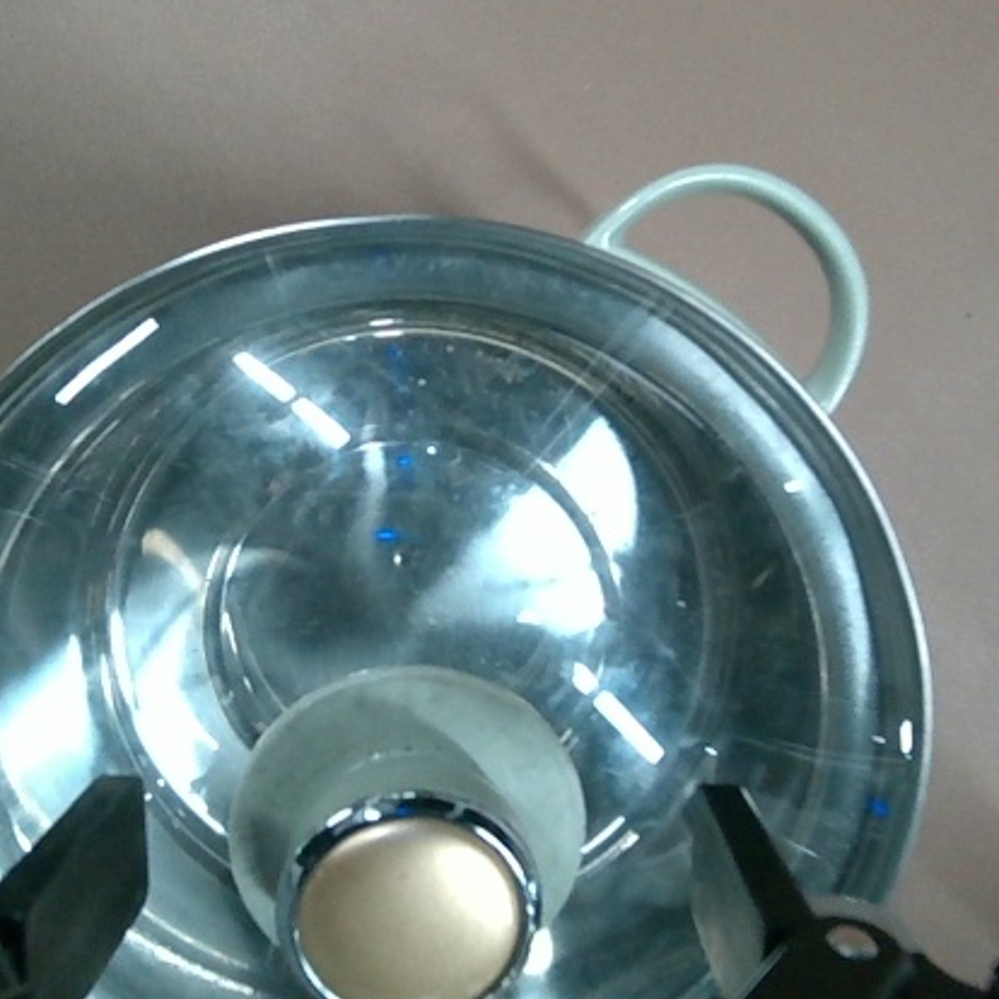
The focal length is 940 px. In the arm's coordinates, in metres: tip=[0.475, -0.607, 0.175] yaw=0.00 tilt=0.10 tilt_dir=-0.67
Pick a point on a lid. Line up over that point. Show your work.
Lid: pixel (336, 452)
Spot straight below the gripper: (421, 834)
Offset right in the image: about -0.023 m
Offset up in the image: about 0.051 m
Image right, in the arm's axes = (cos(yaw), sin(yaw)) = (cos(0.00), sin(0.00)) = (1.000, 0.000)
Image up, in the arm's axes = (-sin(yaw), cos(yaw)) = (0.000, 1.000)
Move = offset right * image right + offset up * image up = -0.023 * (1.000, 0.000) + 0.051 * (0.000, 1.000) = (-0.023, 0.051) m
New position = tip + move = (0.475, -0.607) + (-0.023, 0.051) = (0.452, -0.556) m
Length of the move = sqrt((-0.023)^2 + 0.051^2) = 0.056 m
Already lined up (within 0.02 m)? 0.056 >= 0.02, so no
